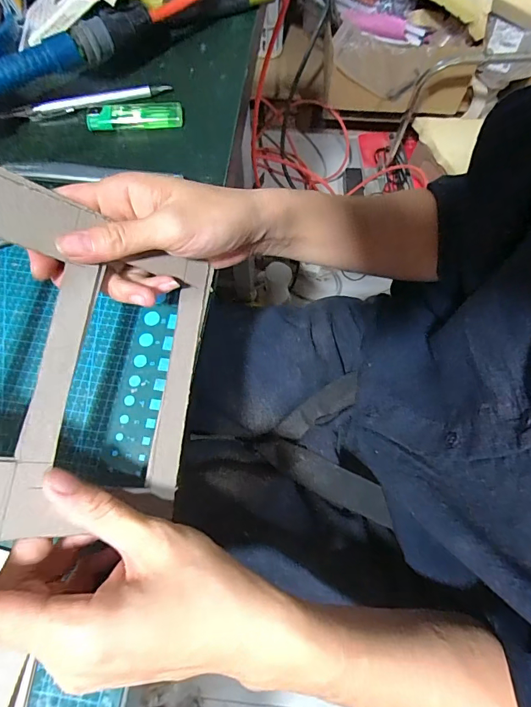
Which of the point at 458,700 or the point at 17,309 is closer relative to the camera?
the point at 458,700

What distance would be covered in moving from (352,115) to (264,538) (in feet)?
3.689

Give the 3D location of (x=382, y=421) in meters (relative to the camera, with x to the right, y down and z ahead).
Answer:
(0.096, 0.055, 0.330)

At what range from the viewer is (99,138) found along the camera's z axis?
1.088 feet

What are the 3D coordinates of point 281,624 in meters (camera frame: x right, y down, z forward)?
(0.008, 0.133, 0.204)

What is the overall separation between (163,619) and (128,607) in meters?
0.017

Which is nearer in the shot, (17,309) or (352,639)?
(352,639)

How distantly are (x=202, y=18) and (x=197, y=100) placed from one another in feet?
0.310

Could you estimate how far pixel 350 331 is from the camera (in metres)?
0.438

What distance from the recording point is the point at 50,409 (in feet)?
0.675

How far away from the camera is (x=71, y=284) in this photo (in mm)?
220

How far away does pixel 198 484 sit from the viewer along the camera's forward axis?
364 millimetres

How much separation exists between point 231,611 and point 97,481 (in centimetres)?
10.7

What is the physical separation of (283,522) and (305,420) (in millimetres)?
115

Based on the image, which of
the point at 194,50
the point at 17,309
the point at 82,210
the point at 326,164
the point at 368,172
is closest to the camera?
the point at 82,210

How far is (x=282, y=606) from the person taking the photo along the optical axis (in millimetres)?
211

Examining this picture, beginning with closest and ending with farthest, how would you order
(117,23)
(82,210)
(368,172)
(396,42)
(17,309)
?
(82,210) → (17,309) → (117,23) → (396,42) → (368,172)

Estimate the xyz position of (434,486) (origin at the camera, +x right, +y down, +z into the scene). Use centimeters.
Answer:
(11.2, 8.7, 26.8)

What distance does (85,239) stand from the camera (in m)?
0.214

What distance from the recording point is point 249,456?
0.427 metres

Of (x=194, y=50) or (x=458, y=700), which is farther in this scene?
(x=194, y=50)

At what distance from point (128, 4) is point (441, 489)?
17.69 inches

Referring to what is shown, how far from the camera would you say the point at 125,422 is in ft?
0.840
